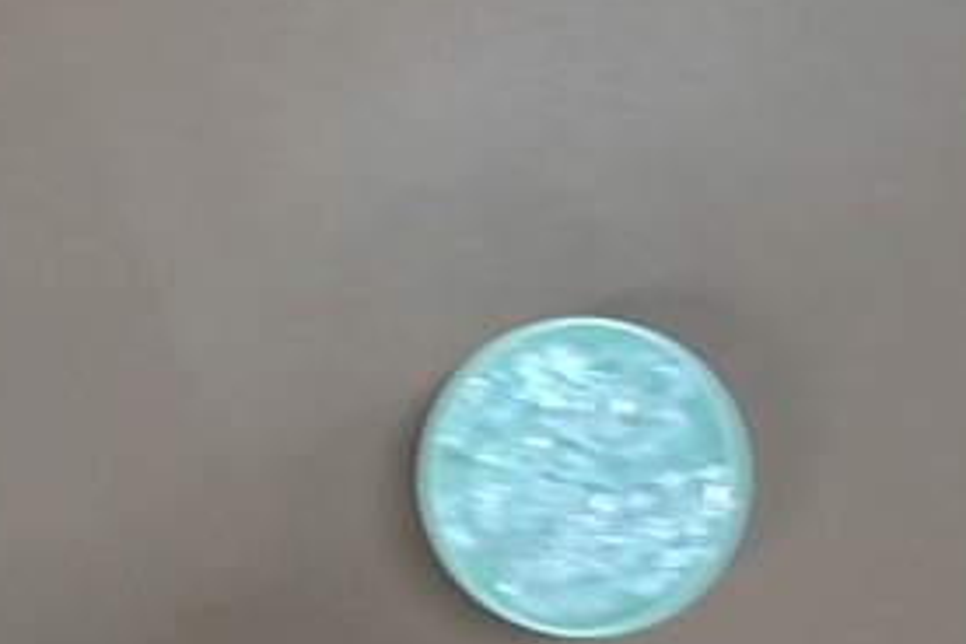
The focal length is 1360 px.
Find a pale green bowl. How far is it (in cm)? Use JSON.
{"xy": [582, 463], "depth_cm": 57.8}
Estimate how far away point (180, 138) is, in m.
0.616
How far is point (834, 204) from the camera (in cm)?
61.7
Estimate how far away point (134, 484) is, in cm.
62.0
